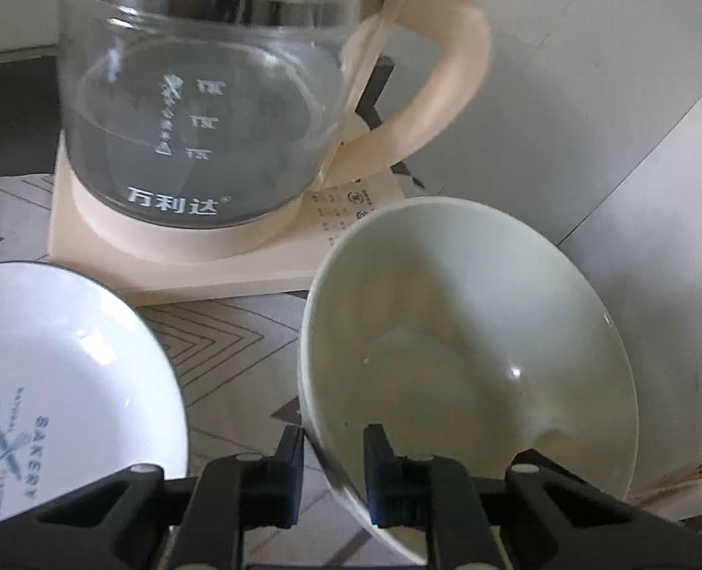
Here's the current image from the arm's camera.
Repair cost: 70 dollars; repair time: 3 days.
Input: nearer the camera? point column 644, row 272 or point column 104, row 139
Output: Point column 104, row 139
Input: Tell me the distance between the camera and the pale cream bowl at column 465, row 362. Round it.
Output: 0.22 m
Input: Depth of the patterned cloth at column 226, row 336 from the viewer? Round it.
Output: 0.25 m
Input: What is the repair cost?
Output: The repair cost is 70 dollars.
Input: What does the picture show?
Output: A black gripper is at the edge of a tilted pale bowl, with a glass kettle on a cream base and a white plate nearby.
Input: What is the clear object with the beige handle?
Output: A glass kettle
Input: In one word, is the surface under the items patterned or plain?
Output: Patterned
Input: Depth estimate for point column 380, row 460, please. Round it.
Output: 0.11 m
